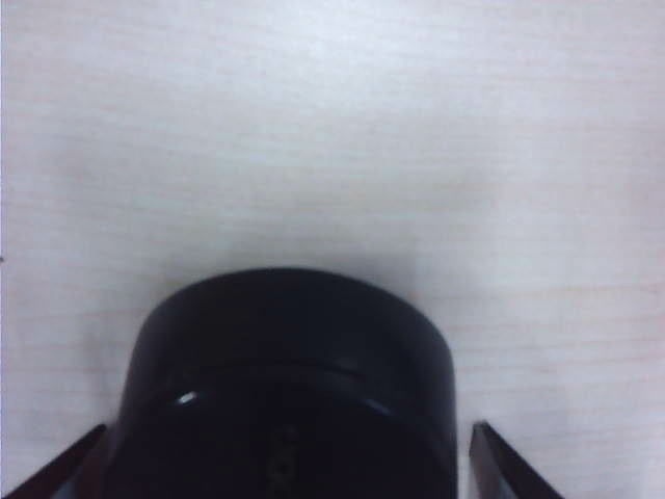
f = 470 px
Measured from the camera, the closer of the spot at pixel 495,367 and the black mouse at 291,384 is the black mouse at 291,384.
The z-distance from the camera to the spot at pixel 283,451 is 71 millimeters.
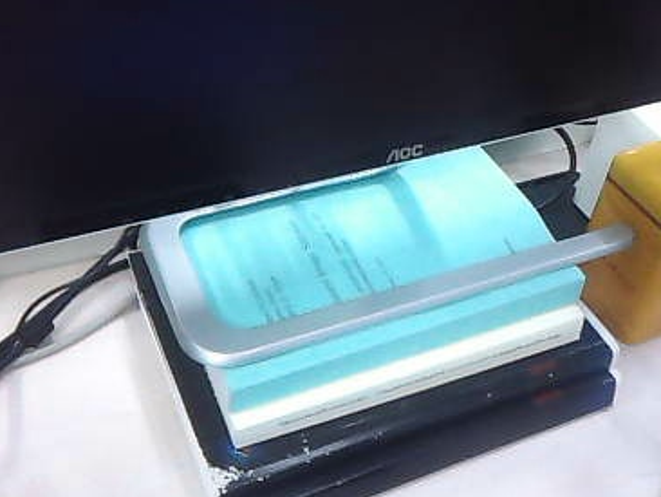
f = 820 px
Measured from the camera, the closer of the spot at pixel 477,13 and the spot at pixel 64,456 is the spot at pixel 477,13.
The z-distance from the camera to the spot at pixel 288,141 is 441 millimeters.
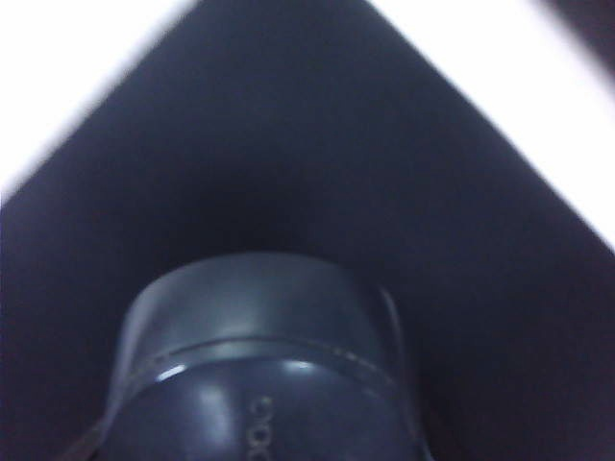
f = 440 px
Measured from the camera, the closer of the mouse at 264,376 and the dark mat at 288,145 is the mouse.
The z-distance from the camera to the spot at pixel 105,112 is 128 millimeters.
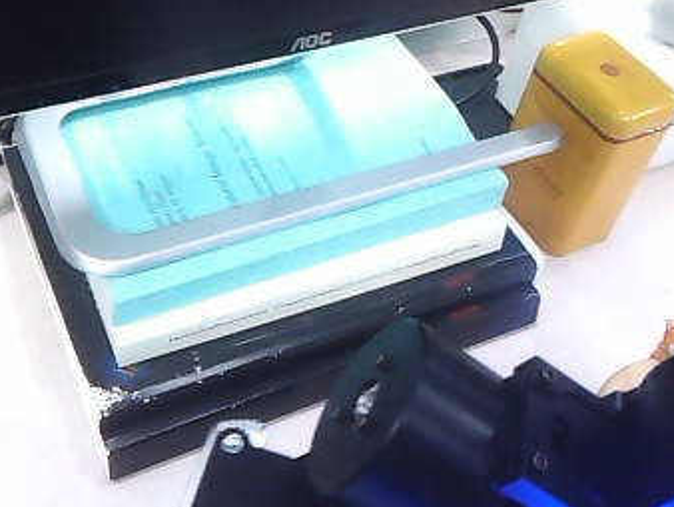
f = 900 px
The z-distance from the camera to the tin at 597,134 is 578 millimeters.
